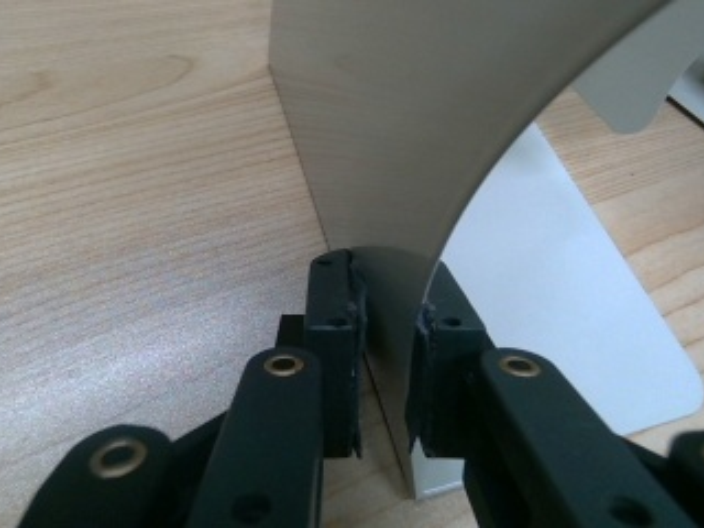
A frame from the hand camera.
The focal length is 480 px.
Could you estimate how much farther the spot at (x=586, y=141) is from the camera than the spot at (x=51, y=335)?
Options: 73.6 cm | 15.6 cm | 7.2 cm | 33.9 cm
7.2 cm
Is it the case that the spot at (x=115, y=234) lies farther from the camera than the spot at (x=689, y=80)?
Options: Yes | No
No
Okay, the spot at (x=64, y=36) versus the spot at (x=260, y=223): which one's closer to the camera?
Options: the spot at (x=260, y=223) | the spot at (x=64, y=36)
the spot at (x=260, y=223)
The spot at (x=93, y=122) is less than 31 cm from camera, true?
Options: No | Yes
Yes
